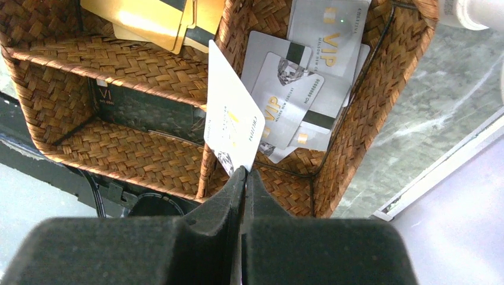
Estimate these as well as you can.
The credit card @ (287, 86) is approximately 5.3 cm in width.
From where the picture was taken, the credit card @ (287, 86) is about 23.2 cm away.
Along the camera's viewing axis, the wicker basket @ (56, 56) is 18.6 cm out.
